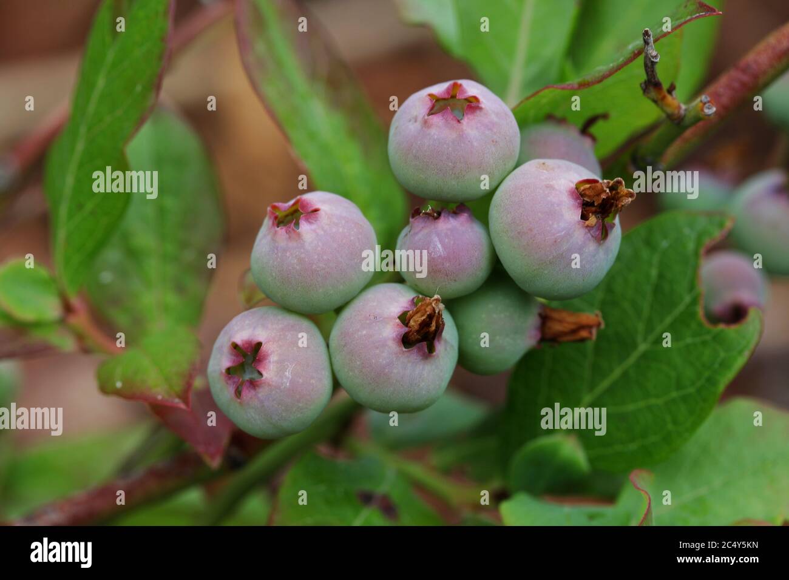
1. Can you estimate how wide the berry stem at <132, 488> actually is?
0.004m
2. length the cluster of unripe blueberry at <457, 272> please
(1) 0.022m
(2) 0.040m
(3) 0.012m
(4) 0.006m
2
3. How wide should I open the fingers to get around the green leaf at <636, 351>?
0.020m
4. Depth to the blueberry calyx crown at <602, 201>, please.
(1) 0.052m
(2) 0.104m
(3) 0.026m
2
5. dist the red-edged leaf at <154, 369> to the cluster of unripe blueberry at <457, 272>?
(1) 0.080m
(2) 0.037m
2
6. What distance separates the cluster of unripe blueberry at <457, 272> from the camera?
(1) 0.075m
(2) 0.108m
2
